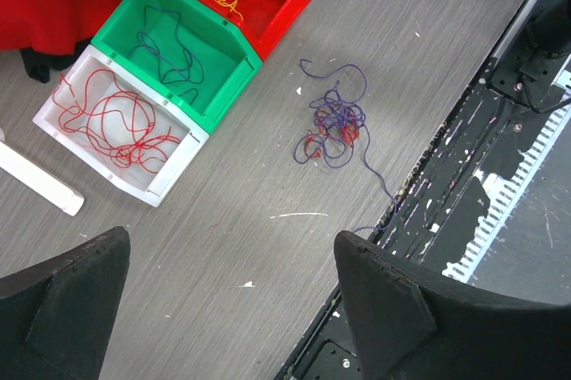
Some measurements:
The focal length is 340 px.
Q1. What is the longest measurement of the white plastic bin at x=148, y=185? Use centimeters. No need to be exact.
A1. 18 centimeters

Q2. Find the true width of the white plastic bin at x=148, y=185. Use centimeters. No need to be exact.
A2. 12 centimeters

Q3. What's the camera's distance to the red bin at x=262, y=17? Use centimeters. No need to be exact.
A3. 49 centimeters

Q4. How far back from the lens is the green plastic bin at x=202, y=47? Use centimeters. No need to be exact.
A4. 49 centimeters

